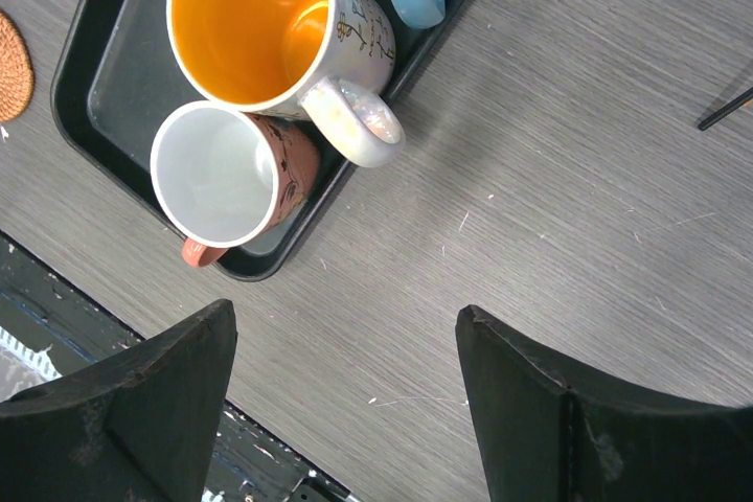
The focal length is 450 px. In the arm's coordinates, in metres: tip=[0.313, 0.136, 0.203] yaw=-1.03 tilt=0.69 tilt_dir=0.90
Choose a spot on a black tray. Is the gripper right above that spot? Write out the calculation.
Black tray: pixel (120, 86)
Where the gripper would land: (422, 223)
Error right in the image ≈ -0.253 m
Error up in the image ≈ 0.104 m
Image right, in the arm's axes = (cos(yaw), sin(yaw)) = (cos(-1.03), sin(-1.03)) = (0.515, -0.857)
Image up, in the arm's axes = (-sin(yaw), cos(yaw)) = (0.857, 0.515)
Move = error right × image right + error up × image up = -0.253 × (0.515, -0.857) + 0.104 × (0.857, 0.515) = (-0.041, 0.270) m
Goal = tip + move = (0.313, 0.136) + (-0.041, 0.270) = (0.272, 0.406) m
Distance to move = √((-0.041)² + 0.270²) = 0.273 m
Lined up (within 0.02 m)? 0.273 ≥ 0.02, so no
